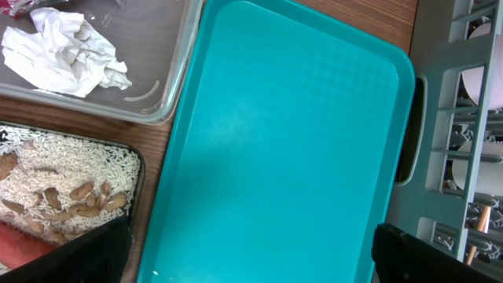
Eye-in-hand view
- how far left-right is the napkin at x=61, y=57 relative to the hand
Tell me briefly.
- 6.3 in to the left or so.
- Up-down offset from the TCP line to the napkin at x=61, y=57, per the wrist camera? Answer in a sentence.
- Jog 1.7 in up.
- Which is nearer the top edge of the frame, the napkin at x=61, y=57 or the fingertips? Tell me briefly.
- The napkin at x=61, y=57 is closer to the top edge than the fingertips.
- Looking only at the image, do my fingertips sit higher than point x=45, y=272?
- Yes.
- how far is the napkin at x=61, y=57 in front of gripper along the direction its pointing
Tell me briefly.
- 6.0 in forward.
